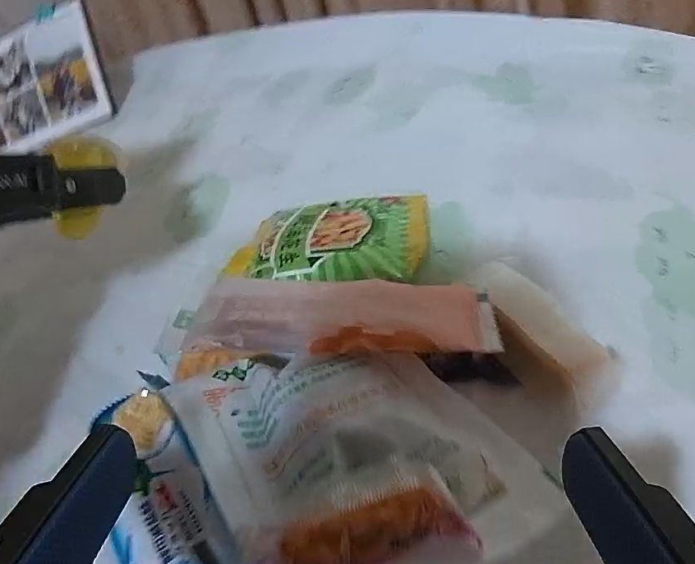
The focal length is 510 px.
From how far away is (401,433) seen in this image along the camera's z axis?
0.443ft

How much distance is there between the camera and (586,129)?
277 millimetres

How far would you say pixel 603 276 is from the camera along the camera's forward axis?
0.653 ft

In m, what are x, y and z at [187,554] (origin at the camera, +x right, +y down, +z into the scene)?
(-0.048, 0.082, 0.131)

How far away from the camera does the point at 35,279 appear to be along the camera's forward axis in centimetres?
29.6

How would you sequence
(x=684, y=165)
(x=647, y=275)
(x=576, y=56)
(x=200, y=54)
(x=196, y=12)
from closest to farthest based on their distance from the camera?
(x=647, y=275) → (x=684, y=165) → (x=576, y=56) → (x=200, y=54) → (x=196, y=12)

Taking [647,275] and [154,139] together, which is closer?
[647,275]

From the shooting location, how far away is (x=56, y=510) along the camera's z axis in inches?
2.80

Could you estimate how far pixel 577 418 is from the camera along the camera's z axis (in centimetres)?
15.8

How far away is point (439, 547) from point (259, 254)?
14.8 centimetres

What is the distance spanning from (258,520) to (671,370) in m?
0.153

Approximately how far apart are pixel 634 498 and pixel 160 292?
0.778 feet

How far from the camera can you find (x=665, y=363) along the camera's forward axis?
163 mm

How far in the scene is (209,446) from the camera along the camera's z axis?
138mm

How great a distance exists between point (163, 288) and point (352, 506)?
0.184m

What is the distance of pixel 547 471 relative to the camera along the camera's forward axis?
0.148 m

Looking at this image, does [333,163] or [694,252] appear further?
[333,163]

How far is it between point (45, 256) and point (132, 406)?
20.5 centimetres

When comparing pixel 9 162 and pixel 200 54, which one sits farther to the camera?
pixel 200 54

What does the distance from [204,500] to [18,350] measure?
18.5 cm

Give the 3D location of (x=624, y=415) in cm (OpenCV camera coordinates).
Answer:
(9.7, 4.7, 15.4)

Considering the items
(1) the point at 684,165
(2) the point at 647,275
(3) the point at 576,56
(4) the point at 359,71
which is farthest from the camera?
(4) the point at 359,71

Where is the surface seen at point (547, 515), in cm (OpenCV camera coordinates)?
(5.4, 6.3, 11.9)
